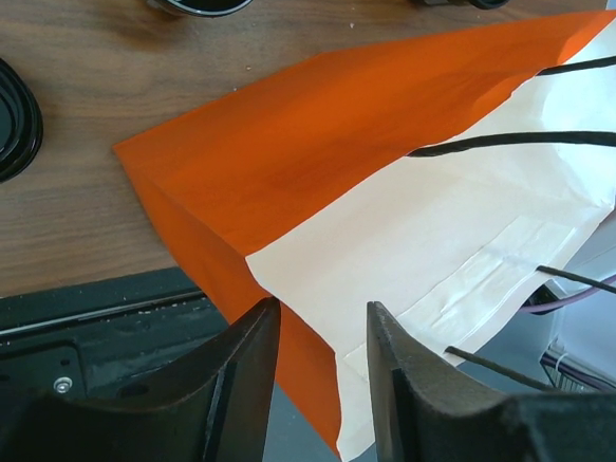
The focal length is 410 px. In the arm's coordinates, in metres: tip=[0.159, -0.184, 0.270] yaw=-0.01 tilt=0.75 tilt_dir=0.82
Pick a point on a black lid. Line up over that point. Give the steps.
Black lid: at (19, 111)
Spot straight below the gripper: (170, 187)
Offset right in the picture ≈ -0.091 m
Offset up in the picture ≈ 0.064 m
Picture right, in the arm's axes = (cos(yaw), sin(yaw)) = (cos(-0.01), sin(-0.01)) = (1.000, -0.010)
Picture up, in the arm's axes = (-sin(yaw), cos(yaw)) = (0.010, 1.000)
Move = offset right × picture right + offset up × picture up = -0.091 × (1.000, -0.010) + 0.064 × (0.010, 1.000) = (-0.090, 0.065) m
Goal = tip + move = (0.159, -0.184) + (-0.090, 0.065) = (0.069, -0.119) m
Distance to move = √((-0.090)² + 0.065²) = 0.111 m
Already lined up (within 0.02 m)? 0.111 ≥ 0.02, so no
